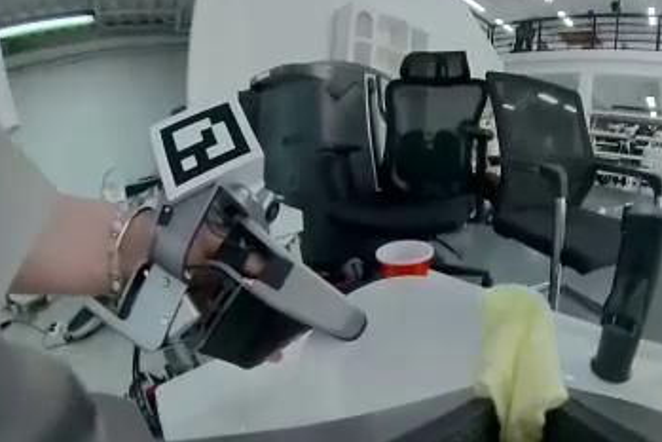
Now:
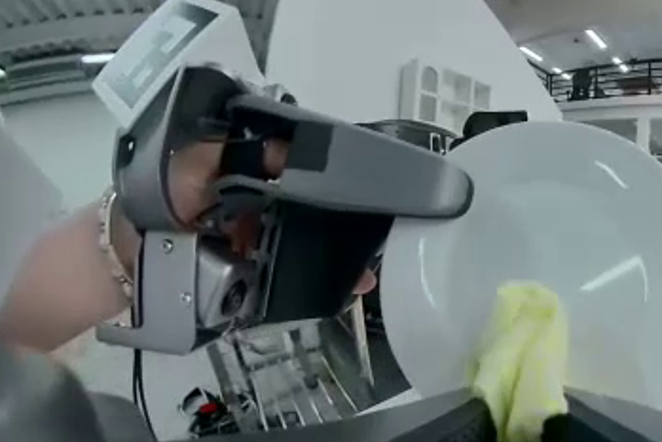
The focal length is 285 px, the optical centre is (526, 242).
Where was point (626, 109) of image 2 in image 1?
[570, 63]
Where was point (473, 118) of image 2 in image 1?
[409, 58]
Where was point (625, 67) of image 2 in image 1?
[569, 21]
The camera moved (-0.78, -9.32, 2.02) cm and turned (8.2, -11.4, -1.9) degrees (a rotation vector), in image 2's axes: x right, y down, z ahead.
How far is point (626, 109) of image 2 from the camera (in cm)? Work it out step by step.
In image 1: (570, 63)
Lens distortion: too large to triangulate
Depth by eye: about 530.6 cm
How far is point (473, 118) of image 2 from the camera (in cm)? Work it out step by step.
In image 1: (409, 58)
Lens distortion: too large to triangulate
Depth by eye: about 140.2 cm
